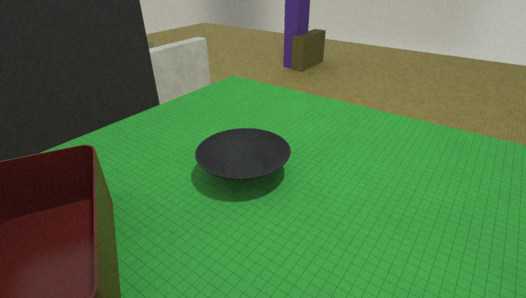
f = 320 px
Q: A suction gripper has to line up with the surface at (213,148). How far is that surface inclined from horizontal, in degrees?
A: 43
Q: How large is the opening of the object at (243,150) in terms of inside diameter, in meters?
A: 0.10
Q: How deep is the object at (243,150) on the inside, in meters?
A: 0.03
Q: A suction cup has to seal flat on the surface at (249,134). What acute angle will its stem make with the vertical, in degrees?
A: 49
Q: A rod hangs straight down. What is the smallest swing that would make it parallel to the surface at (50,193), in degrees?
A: 0
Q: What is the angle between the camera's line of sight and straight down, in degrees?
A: 59
